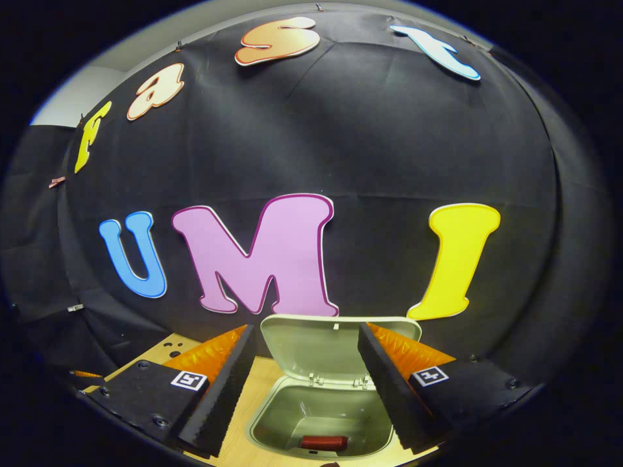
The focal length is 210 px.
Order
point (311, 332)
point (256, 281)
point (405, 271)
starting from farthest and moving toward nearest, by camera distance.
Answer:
point (256, 281)
point (405, 271)
point (311, 332)

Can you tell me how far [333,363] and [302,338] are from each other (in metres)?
0.07

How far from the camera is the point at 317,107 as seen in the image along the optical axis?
29.1 cm

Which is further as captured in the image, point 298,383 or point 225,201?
point 225,201

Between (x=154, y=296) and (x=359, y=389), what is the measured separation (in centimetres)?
61.9

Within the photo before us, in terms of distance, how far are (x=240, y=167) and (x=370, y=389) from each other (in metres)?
0.48

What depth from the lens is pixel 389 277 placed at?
1.180 ft

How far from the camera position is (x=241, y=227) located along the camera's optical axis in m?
0.37

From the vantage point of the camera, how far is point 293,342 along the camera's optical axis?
0.761ft

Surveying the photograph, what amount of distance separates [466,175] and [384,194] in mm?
166

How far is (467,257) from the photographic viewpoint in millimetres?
314

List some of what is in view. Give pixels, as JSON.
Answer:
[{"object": "green bin", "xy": [270, 421]}]

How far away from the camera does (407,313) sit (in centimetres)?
38.0

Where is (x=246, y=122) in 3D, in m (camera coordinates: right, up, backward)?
(-0.115, 0.231, -0.315)

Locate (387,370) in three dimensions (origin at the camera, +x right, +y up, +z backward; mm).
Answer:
(40, -78, -79)

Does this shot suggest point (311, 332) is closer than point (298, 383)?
Yes

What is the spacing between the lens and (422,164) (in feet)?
0.95

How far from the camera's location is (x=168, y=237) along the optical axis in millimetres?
409
